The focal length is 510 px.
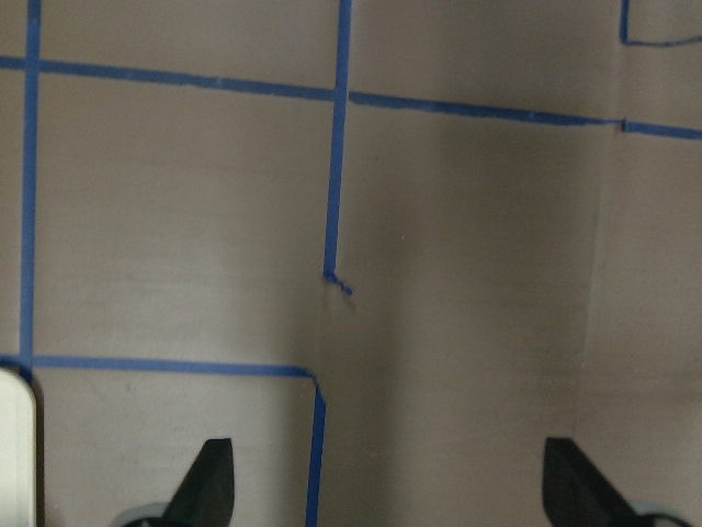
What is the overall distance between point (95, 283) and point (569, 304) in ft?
1.34

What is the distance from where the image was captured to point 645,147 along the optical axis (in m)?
0.46

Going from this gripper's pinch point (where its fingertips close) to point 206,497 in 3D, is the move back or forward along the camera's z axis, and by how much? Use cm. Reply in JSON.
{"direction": "back", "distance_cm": 4.2}

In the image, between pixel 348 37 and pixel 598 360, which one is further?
pixel 598 360

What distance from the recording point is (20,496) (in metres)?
0.42

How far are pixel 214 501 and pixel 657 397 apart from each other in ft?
1.59

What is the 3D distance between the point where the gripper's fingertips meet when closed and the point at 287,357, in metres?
0.28

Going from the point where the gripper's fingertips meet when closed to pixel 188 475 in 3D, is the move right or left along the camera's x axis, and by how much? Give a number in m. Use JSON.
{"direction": "left", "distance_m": 0.052}

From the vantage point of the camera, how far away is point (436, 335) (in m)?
0.45

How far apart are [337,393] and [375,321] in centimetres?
7.2

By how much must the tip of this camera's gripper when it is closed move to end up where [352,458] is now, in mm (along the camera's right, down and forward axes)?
(-13, 113, 290)

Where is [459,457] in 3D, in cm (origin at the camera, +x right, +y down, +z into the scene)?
(9.5, 17.4, 46.1)

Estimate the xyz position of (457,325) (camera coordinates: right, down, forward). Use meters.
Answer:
(0.092, 0.053, 0.451)

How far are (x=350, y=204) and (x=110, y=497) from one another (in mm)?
320

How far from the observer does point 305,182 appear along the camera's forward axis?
1.397ft

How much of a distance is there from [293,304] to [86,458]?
0.21 meters

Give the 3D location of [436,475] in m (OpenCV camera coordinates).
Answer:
(0.074, 0.190, 0.460)

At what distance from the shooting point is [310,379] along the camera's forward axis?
1.442 feet

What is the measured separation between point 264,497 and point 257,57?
373mm

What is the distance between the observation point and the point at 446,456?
46.0cm

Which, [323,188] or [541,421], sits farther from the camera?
[541,421]

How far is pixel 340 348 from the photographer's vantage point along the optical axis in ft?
1.44

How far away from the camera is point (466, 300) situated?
0.45m

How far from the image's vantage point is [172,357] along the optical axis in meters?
0.42

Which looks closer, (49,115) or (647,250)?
(49,115)
